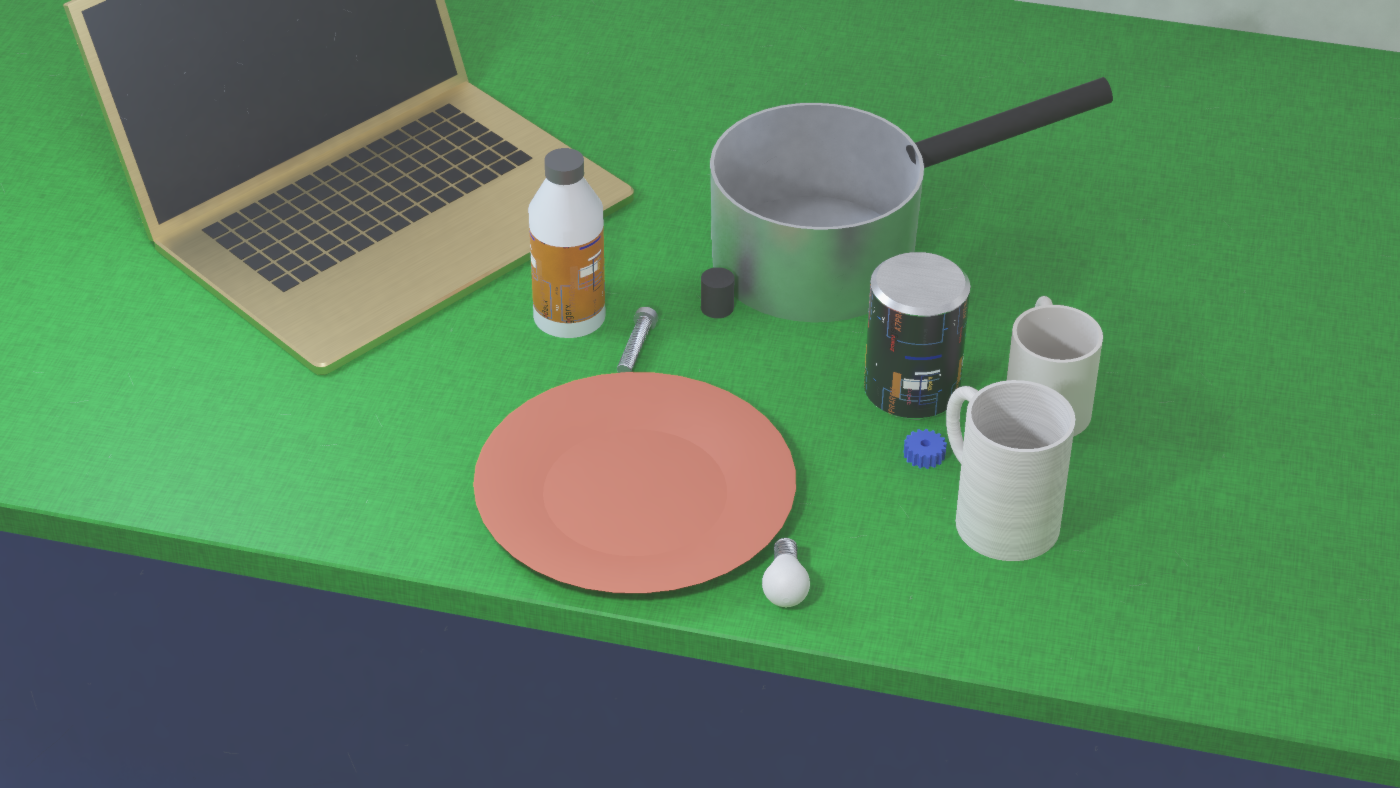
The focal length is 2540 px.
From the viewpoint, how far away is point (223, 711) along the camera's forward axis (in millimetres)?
2843

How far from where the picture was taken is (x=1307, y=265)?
2076 millimetres

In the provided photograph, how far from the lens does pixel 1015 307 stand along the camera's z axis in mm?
2032

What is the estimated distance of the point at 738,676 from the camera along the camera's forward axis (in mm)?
2888

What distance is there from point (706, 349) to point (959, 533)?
0.275 meters

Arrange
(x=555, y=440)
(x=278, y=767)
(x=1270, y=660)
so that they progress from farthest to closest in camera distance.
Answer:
(x=278, y=767) > (x=555, y=440) > (x=1270, y=660)

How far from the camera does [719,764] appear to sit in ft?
9.154

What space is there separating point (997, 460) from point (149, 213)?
0.748 meters

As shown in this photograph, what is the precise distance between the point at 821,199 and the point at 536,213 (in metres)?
0.300

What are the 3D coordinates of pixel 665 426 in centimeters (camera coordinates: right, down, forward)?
(-2.6, 2.5, 191.4)

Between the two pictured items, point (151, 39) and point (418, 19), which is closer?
point (151, 39)

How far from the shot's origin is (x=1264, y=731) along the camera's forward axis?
169.8cm

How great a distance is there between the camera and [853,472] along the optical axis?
1886mm

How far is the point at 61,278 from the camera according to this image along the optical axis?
2052mm

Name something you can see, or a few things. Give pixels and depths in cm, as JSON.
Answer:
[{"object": "plate", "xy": [634, 482], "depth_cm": 187.0}, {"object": "pot", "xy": [834, 189], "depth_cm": 212.8}]

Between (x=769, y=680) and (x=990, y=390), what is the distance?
1.141m

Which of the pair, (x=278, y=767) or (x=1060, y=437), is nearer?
(x=1060, y=437)

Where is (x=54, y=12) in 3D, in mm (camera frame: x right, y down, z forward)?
(-597, -353, 2346)
